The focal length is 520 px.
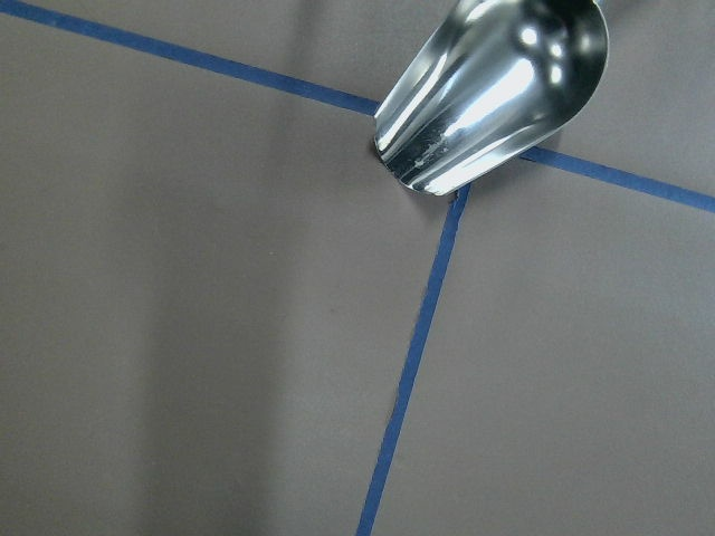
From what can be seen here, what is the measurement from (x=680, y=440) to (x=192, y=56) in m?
0.43

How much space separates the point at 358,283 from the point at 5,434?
0.27m

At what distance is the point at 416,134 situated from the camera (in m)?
0.33

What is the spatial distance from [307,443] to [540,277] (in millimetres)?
198

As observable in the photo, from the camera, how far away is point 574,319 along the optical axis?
1.167 ft

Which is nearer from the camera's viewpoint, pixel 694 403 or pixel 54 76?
pixel 54 76

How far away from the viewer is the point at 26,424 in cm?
35.7

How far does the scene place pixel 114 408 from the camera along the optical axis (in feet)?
1.17

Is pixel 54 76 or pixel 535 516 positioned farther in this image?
pixel 535 516

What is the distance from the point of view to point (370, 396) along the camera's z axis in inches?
14.11

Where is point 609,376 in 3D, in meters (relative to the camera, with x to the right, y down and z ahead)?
(0.174, 0.077, 0.359)

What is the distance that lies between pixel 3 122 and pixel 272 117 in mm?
177

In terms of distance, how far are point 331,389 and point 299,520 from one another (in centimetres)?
9.8

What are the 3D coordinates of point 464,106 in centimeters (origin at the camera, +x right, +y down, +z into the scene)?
(6.5, -9.9, 32.0)

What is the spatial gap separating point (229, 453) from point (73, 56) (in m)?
0.29

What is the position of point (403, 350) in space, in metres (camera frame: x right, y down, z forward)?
(0.031, 0.058, 0.356)

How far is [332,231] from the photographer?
1.144 feet

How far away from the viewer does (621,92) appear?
1.125ft

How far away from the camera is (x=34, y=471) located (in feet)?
1.18

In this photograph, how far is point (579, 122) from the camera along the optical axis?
1.130ft
